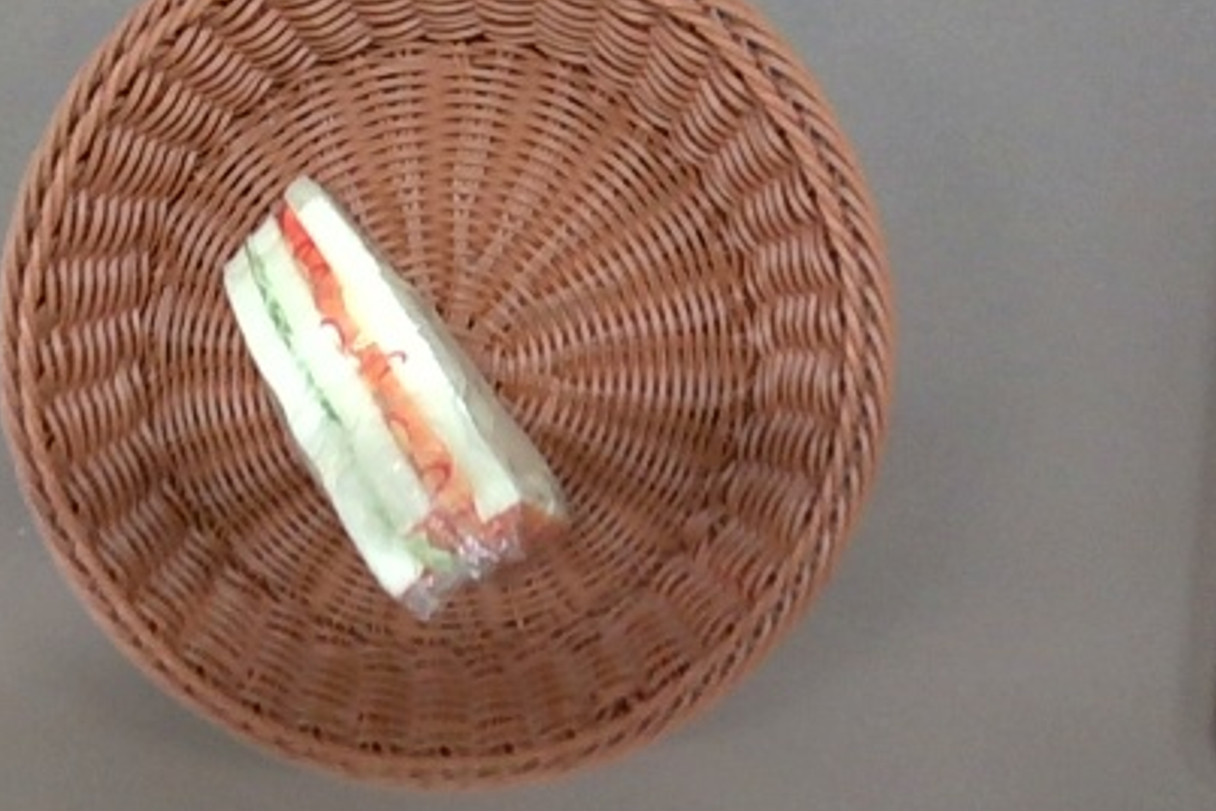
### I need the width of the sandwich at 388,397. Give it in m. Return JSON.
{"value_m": 0.055}

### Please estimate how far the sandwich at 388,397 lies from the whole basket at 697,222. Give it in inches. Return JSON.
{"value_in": 5.5}

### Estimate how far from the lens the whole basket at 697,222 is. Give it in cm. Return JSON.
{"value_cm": 40.6}

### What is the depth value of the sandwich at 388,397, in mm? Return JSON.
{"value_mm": 342}

